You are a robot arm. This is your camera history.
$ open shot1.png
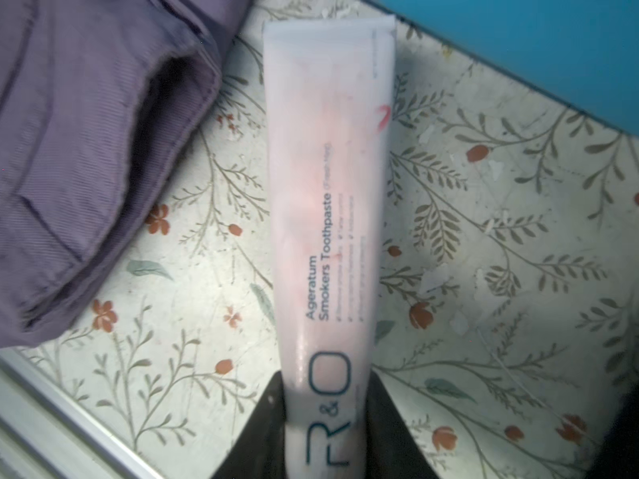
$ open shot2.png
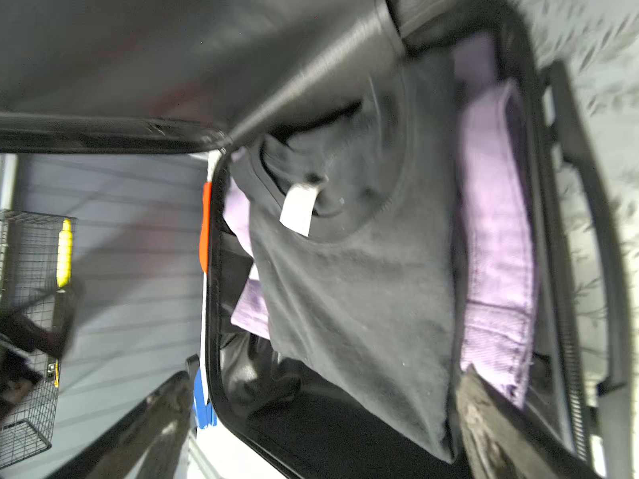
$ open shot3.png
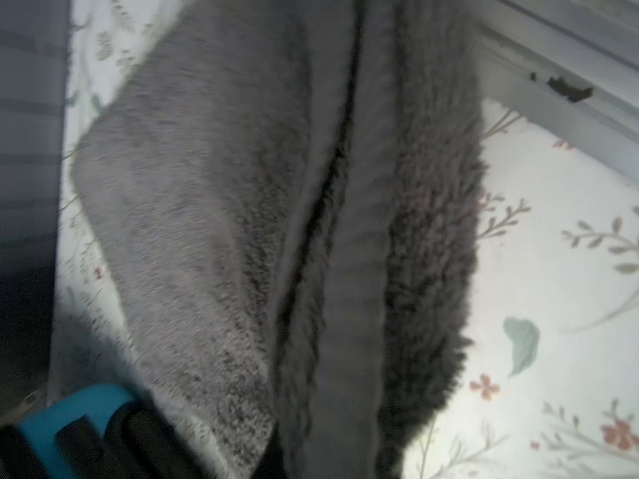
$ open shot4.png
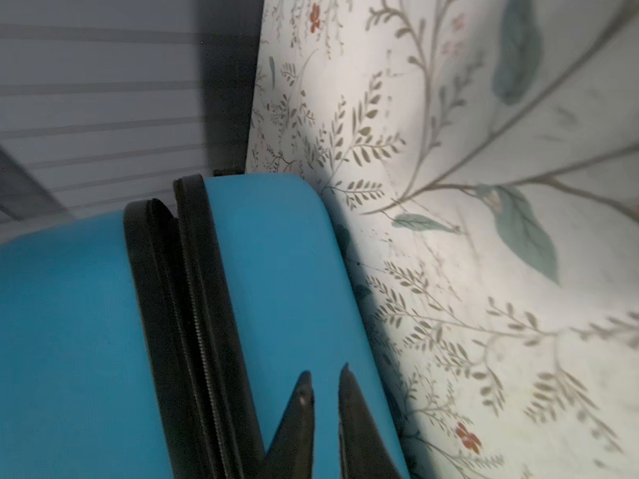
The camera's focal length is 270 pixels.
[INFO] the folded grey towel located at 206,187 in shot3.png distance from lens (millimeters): 146
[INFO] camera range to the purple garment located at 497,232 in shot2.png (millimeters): 141
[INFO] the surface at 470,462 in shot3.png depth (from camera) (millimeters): 145
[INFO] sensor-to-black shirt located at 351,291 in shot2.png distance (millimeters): 201
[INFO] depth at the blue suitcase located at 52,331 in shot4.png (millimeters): 132
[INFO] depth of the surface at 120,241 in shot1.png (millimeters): 148
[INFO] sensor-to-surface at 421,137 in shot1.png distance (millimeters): 134
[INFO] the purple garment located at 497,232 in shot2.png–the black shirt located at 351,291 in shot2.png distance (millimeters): 102
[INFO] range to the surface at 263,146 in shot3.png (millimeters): 125
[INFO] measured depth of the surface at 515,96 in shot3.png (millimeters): 108
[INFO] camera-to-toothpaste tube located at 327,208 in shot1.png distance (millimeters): 74
